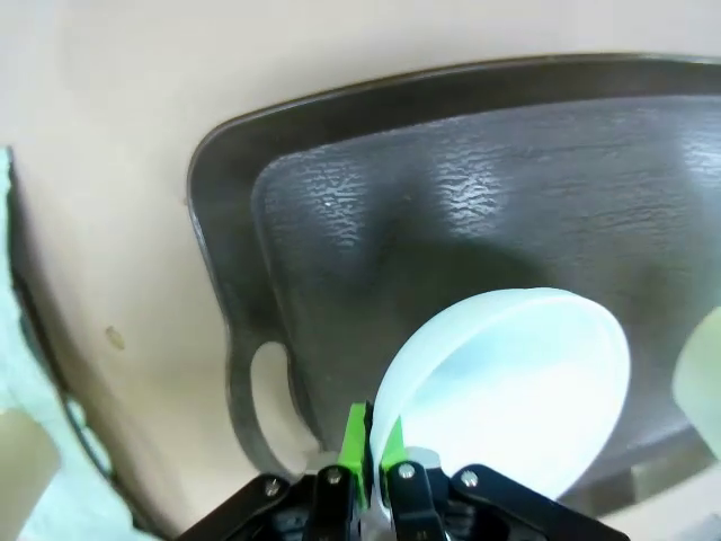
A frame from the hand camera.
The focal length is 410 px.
Is the spot at (310, 311) at a shallower depth than the spot at (407, 521)? Write 1 for yes and 0 for no.
=> 0
Is the spot at (124, 448) out past 5in from the camera? Write 1 for yes and 0 for no.
=> 1
Compute the depth of the spot at (604, 262) in camera coordinates. I need it in inches. A rough figure will do. Answer in a sentence.
=> The spot at (604, 262) sits about 7in away.
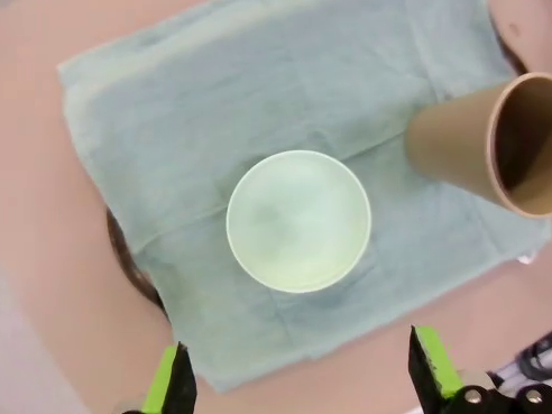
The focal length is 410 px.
Is the spot at (460, 244) at a shallower depth than the spot at (129, 24)? Write 1 for yes and 0 for no.
=> 0
Is the spot at (85, 0) out past 6.5in from the camera? Write 1 for yes and 0 for no.
=> 1
Compute the depth of the spot at (337, 350) in camera coordinates. I need it in inches. A rough figure will do. Answer in a sentence.
=> The spot at (337, 350) sits about 16in away.
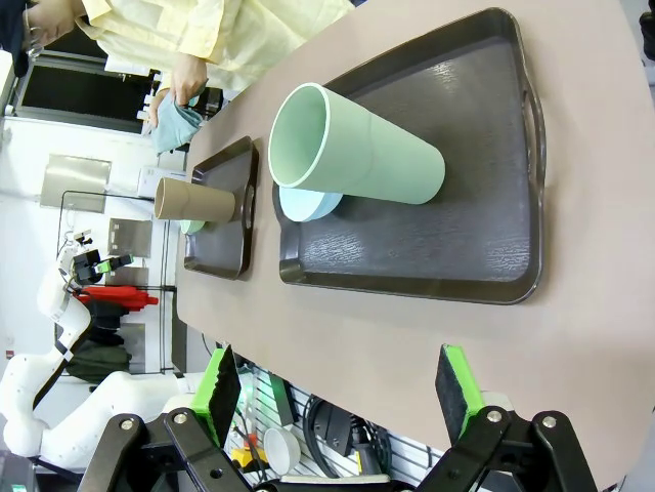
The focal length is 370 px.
Is the spot at (559, 369) at a shallower depth than the spot at (87, 419)? Write 1 for yes and 0 for no.
=> 1
Is the spot at (632, 93) out past 4.1in from the camera? Write 1 for yes and 0 for no.
=> 1
Compute the depth of the spot at (155, 288) in camera coordinates. I need it in inches. A rough figure will do. Answer in a sentence.
=> The spot at (155, 288) sits about 141in away.
